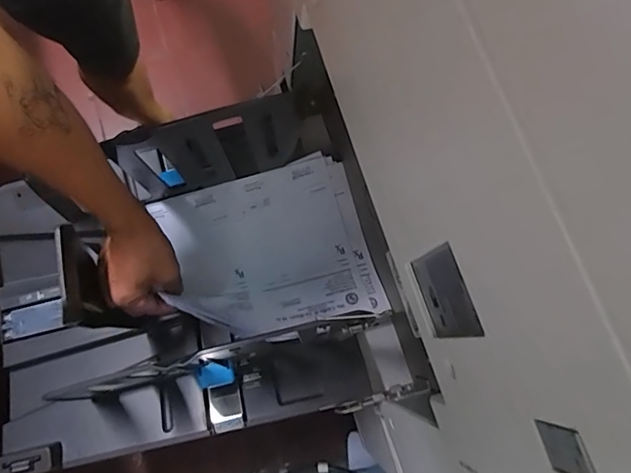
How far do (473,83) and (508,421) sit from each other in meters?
0.172

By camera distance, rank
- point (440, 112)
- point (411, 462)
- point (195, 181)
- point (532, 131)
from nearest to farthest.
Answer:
point (532, 131), point (440, 112), point (411, 462), point (195, 181)

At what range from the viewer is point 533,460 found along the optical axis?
0.839ft

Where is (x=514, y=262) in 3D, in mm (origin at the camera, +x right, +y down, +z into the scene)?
(82, 10, 217)

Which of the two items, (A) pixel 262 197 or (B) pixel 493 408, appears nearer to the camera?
(B) pixel 493 408

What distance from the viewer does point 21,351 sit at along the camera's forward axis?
637mm

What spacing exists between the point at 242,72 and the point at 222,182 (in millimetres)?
625

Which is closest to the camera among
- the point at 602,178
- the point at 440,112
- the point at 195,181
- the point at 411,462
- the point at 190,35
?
the point at 602,178

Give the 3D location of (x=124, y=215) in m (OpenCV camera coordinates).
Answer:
(-0.187, -0.020, 0.453)

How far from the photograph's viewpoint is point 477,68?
0.653 feet

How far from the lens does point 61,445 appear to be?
22.36 inches

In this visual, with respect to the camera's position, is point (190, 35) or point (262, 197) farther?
point (190, 35)

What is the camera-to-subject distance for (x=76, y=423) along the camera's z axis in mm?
586

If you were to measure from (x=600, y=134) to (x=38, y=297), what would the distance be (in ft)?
2.287

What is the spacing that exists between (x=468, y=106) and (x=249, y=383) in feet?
1.548

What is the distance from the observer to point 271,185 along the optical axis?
2.165 ft

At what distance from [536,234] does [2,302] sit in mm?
696

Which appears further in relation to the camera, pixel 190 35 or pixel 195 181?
pixel 190 35

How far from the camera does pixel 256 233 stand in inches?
25.75

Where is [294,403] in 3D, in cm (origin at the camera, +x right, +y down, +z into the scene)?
(-2.8, 19.6, 59.0)

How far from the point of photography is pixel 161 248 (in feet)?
1.587

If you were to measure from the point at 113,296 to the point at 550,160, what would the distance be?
429mm

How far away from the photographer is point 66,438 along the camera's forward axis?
1.884ft
